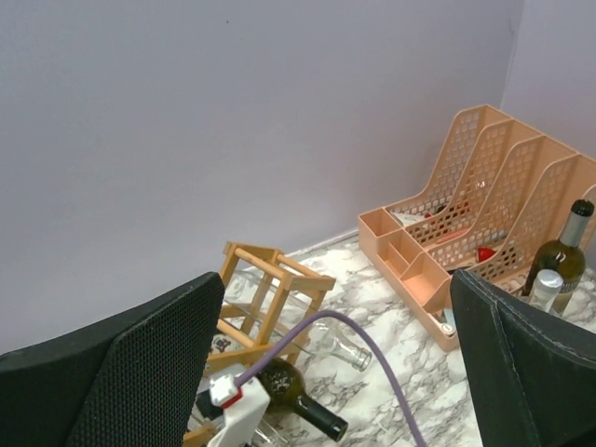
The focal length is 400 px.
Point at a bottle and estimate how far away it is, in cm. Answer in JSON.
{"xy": [559, 255], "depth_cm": 61.1}
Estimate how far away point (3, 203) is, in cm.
58.4
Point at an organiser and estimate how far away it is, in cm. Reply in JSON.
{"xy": [509, 179], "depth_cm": 79.1}
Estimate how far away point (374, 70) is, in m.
0.76
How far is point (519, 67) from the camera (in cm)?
92.1
